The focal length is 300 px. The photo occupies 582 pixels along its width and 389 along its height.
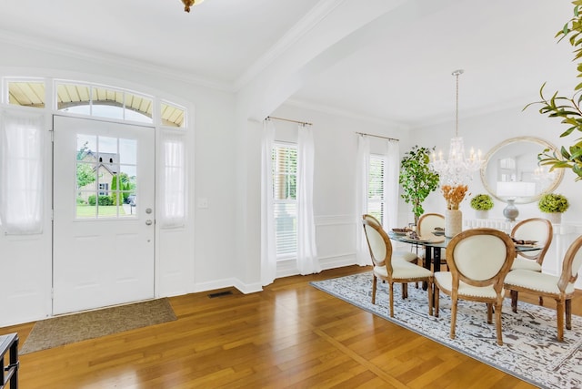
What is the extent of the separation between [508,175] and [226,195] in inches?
180

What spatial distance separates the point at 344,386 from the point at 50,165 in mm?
3549

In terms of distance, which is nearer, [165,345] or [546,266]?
[165,345]

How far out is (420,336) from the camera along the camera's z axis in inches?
111

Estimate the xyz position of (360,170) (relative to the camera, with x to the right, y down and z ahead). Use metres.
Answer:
(1.30, -0.44, 5.56)

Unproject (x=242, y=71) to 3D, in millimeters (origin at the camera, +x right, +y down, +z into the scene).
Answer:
(-617, -1557, 3766)

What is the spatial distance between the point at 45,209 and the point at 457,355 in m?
4.23

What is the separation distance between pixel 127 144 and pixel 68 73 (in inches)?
35.8

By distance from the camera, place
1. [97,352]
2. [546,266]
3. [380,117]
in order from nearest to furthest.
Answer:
1. [97,352]
2. [546,266]
3. [380,117]

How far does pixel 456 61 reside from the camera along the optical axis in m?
3.44

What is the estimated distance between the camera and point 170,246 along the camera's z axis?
383 centimetres

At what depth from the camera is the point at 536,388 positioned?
2.10 meters

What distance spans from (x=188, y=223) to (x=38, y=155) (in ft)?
5.65

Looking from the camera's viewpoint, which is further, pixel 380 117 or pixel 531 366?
pixel 380 117

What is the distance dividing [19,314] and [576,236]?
7002mm

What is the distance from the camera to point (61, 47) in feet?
10.3

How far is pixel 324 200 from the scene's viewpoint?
524cm

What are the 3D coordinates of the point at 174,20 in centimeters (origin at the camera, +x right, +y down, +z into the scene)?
(-107, -159, 272)

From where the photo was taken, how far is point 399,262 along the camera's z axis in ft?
11.6

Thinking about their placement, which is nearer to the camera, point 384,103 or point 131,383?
point 131,383

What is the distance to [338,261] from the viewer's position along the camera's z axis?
17.7ft

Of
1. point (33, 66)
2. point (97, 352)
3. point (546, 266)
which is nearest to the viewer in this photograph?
point (97, 352)

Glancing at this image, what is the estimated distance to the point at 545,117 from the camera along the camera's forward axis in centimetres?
448
